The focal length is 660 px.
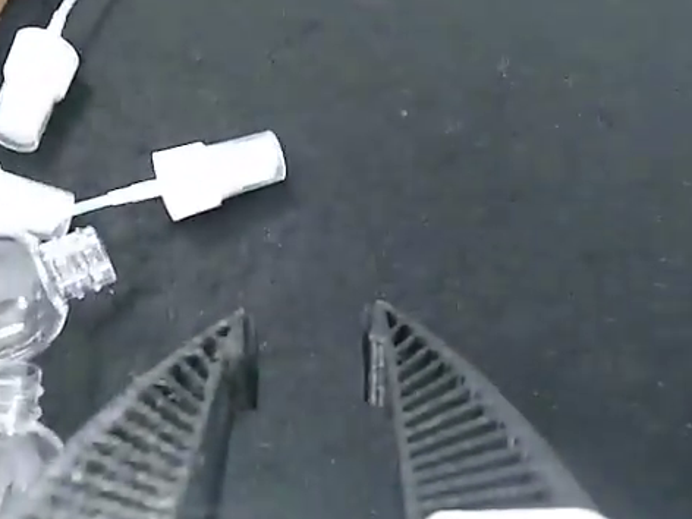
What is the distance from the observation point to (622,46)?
0.897 ft

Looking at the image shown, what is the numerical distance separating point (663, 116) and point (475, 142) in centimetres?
7.4

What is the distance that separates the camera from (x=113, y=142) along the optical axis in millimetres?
242

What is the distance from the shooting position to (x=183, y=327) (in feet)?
0.686

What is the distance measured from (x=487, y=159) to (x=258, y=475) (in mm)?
137

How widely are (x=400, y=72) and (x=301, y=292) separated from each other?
0.341 feet

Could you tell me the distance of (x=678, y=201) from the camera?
9.37 inches

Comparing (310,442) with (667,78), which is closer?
(310,442)

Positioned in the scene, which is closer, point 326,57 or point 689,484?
point 689,484

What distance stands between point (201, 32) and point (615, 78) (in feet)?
0.549

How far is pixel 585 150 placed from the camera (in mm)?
247

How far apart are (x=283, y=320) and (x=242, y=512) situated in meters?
0.058

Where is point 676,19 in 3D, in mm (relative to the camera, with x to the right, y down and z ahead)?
(139, -101, 282)

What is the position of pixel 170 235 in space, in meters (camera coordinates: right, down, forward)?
(-0.060, -0.008, 0.225)

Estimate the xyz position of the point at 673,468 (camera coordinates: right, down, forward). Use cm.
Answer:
(9.5, 6.1, 19.6)

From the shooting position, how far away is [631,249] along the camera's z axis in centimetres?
22.8

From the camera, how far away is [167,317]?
210 mm

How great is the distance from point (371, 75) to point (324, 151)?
42 mm

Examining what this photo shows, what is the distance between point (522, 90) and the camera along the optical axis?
0.260m

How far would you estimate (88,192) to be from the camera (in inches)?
9.14

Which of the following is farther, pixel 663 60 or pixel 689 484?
pixel 663 60
